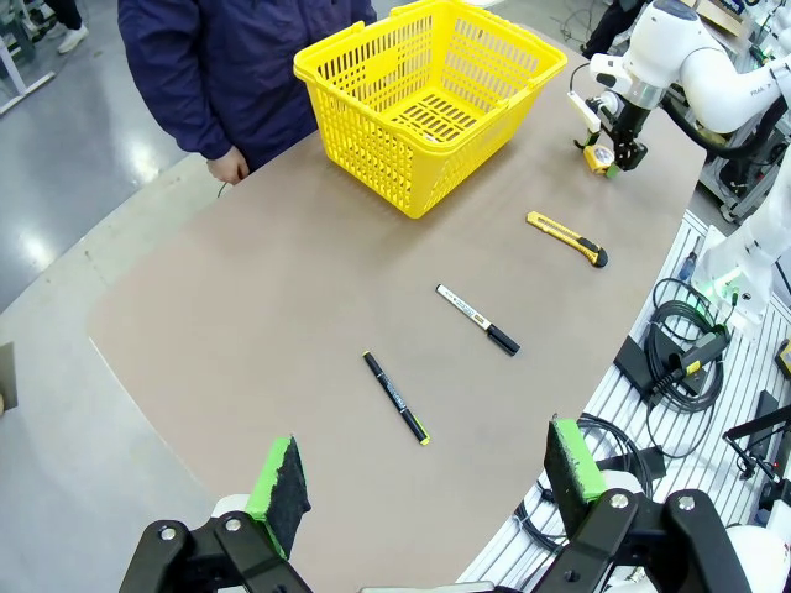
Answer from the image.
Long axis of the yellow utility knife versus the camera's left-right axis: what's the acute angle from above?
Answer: 34 degrees
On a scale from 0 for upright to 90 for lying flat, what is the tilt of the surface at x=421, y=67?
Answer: 7 degrees
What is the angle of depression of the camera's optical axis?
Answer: 63 degrees
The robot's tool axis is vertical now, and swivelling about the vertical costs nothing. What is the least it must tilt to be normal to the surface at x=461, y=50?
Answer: 85 degrees
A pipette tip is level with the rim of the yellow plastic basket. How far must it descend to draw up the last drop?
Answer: 18.4 cm
